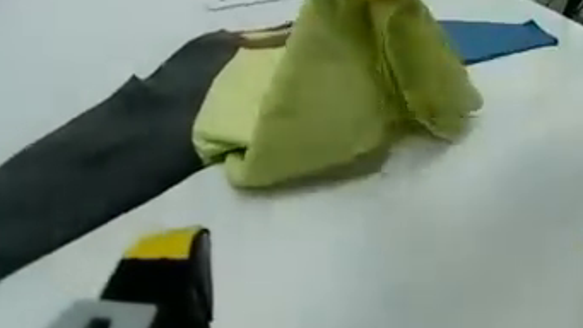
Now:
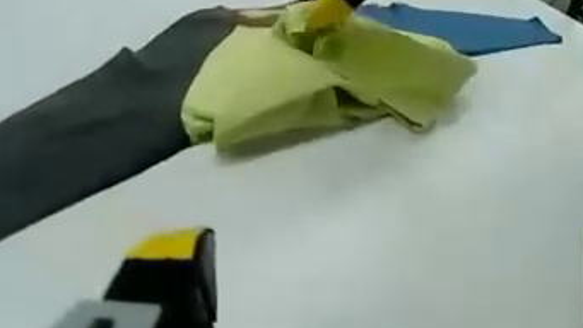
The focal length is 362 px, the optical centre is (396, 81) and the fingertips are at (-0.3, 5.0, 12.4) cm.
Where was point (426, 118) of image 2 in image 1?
[429, 129]
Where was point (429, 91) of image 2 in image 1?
[431, 102]
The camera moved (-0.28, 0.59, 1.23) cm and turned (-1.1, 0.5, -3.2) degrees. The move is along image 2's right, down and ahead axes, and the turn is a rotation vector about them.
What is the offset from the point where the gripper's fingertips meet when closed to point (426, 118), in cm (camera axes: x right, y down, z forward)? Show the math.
In image 1: (429, 129)
Lens distortion: small
With the camera's turn undone = (429, 129) rotated by (1.1, -0.5, 3.2) degrees = (423, 124)
Parallax in y = 124 - 118 = 6 px, too small to triangulate
Estimated depth ≈ 31.7 cm
Right of the camera = (x - centre x) × depth / focal length = (426 - 396) × 31.7 / 362 = 2.6 cm
Down from the camera = (y - centre y) × depth / focal length = (118 - 81) × 31.7 / 362 = 3.2 cm
From the fingertips = (right, down, depth) - fingertips = (2.6, 3.2, 31.7) - (-0.3, 5.0, 12.4) = (2.9, -1.8, 19.3) cm
Would the fingertips close on that exact spot? no
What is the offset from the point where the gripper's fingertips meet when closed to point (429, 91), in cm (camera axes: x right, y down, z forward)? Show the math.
In image 1: (431, 102)
Lens distortion: small
With the camera's turn undone = (431, 102) rotated by (1.1, -0.5, 3.2) degrees = (427, 97)
Parallax in y = 97 - 91 = 6 px, too small to triangulate
Estimated depth ≈ 34.1 cm
Right of the camera = (x - centre x) × depth / focal length = (429 - 396) × 34.1 / 362 = 3.1 cm
Down from the camera = (y - centre y) × depth / focal length = (91 - 81) × 34.1 / 362 = 0.9 cm
From the fingertips = (right, down, depth) - fingertips = (3.1, 0.9, 34.1) - (-0.3, 5.0, 12.4) = (3.4, -4.1, 21.7) cm
Would the fingertips close on that exact spot? no
